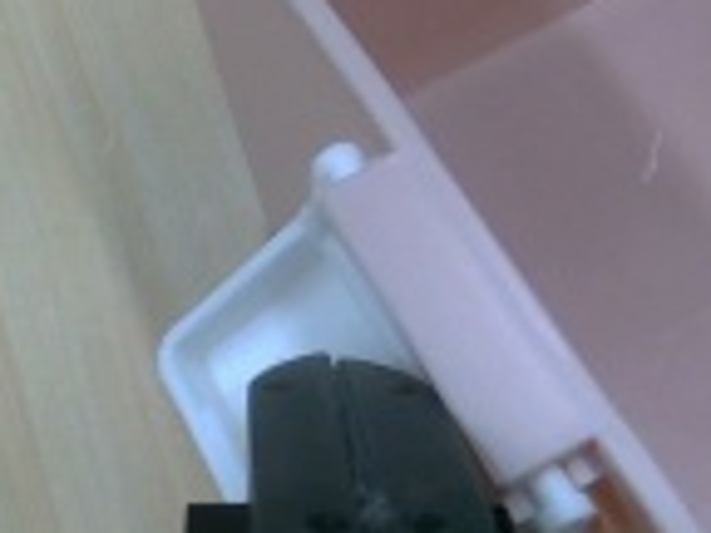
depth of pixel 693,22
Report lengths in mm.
The range from the camera to pixel 693,22 is 261 mm.
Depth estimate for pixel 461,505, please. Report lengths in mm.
The distance between the lens and pixel 461,505 is 79 mm.
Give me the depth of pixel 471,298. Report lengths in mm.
From the look of it, pixel 471,298 is 90 mm from the camera.
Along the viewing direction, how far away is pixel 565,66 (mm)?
In this image, the depth of pixel 565,66 is roughly 259 mm.
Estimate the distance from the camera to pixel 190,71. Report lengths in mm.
From the viewpoint of this photo, pixel 190,71 is 271 mm away.
